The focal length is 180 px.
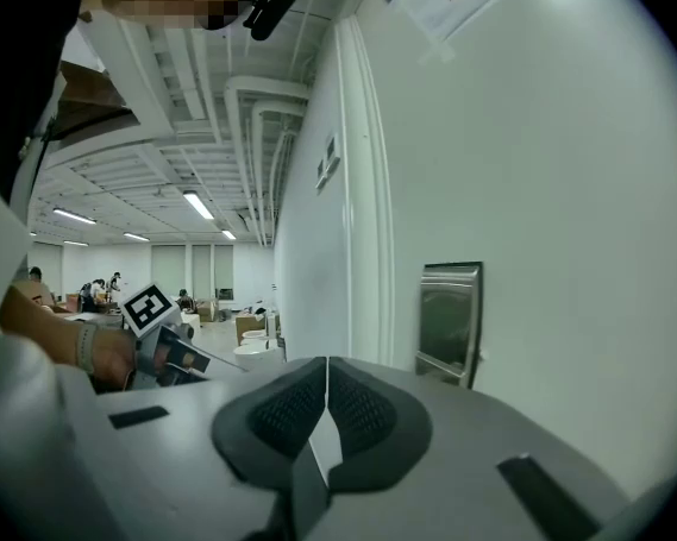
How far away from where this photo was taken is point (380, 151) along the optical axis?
0.880ft

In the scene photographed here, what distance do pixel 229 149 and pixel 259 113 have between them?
2.838ft

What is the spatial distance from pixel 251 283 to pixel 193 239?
1582 millimetres

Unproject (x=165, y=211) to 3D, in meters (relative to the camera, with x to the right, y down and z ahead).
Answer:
(-3.026, -1.057, 2.303)

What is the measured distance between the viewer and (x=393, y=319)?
0.841 ft

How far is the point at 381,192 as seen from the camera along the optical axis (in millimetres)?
272

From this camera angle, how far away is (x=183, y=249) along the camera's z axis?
310.3cm

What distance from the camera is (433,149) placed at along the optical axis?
0.17 meters

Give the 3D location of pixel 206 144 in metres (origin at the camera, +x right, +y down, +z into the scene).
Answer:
(-1.165, -1.133, 1.169)

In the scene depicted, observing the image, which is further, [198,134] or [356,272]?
[198,134]

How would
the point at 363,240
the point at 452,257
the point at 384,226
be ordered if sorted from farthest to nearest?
1. the point at 363,240
2. the point at 384,226
3. the point at 452,257

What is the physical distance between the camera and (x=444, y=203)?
172 mm

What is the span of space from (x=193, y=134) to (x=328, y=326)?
1968 mm

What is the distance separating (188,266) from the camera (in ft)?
10.10

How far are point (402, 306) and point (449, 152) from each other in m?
0.20

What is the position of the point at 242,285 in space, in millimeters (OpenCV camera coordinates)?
(-2057, 333, 3533)

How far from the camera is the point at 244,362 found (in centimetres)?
182.6

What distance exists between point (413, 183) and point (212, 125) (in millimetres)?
1612

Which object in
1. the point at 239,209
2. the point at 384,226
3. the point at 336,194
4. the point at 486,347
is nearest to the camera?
the point at 486,347

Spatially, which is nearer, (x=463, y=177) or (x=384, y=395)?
(x=384, y=395)

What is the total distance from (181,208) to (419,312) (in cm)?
377.0

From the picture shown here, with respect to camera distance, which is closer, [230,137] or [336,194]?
[336,194]

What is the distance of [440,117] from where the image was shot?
15.5 cm
